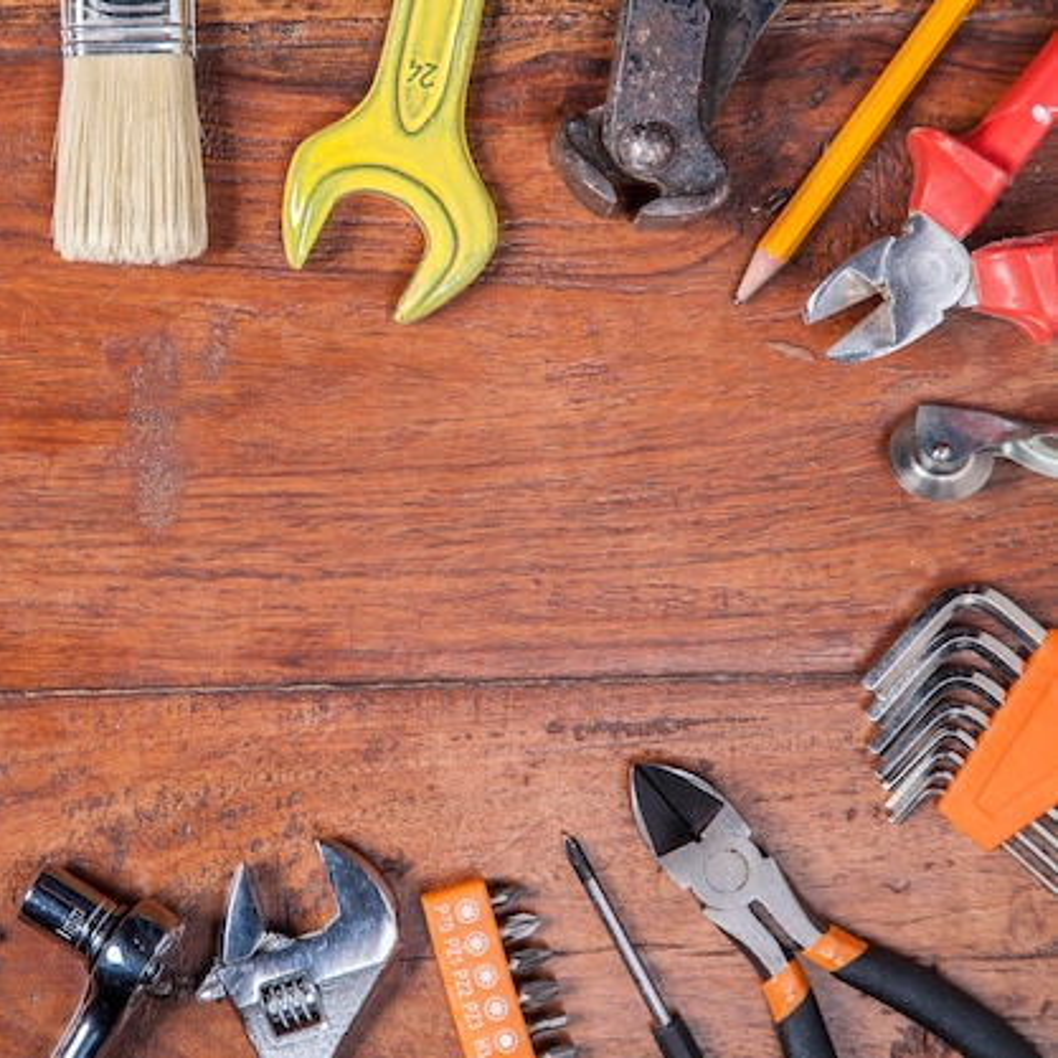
Can I get the width of the paintbrush bristle?
=> 31 mm.
Can u tell how long the paintbrush bristle is
=> 45 mm.
